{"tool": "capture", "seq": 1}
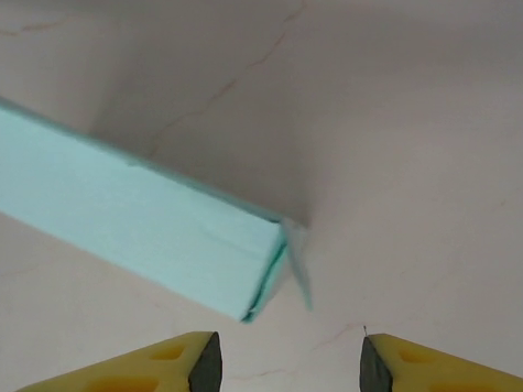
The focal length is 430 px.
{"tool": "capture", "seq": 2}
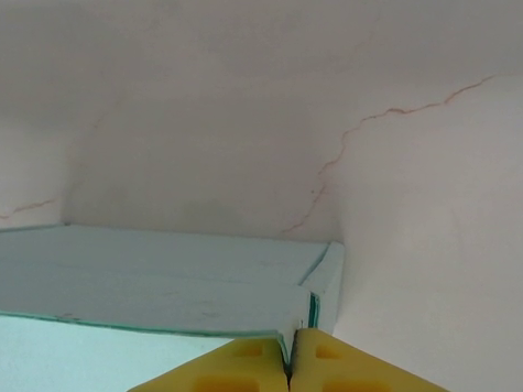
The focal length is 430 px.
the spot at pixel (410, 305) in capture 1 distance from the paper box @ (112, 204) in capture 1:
0.181 metres
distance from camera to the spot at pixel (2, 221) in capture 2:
0.252 metres
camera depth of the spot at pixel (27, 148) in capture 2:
0.250 metres
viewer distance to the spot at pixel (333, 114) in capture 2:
0.210 metres
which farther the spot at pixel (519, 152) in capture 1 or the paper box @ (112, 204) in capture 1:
The spot at pixel (519, 152) in capture 1
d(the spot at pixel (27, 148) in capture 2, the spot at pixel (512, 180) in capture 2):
0.254 metres
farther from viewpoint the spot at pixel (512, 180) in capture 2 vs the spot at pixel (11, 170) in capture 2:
The spot at pixel (11, 170) in capture 2
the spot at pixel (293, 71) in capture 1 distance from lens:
0.268 metres
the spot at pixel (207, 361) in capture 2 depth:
0.076 metres
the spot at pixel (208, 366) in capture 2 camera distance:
0.074 metres
